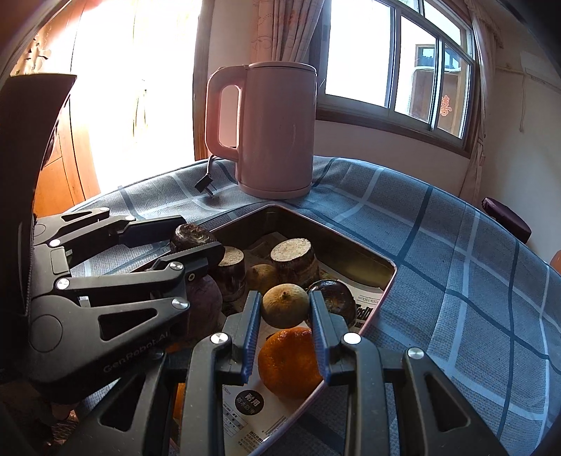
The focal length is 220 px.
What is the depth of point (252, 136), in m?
0.31
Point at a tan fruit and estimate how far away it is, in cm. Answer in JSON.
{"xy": [262, 277], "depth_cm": 17.8}
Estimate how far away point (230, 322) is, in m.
0.09
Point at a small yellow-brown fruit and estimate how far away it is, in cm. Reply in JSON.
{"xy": [285, 307], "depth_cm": 10.6}
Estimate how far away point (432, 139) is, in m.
1.22
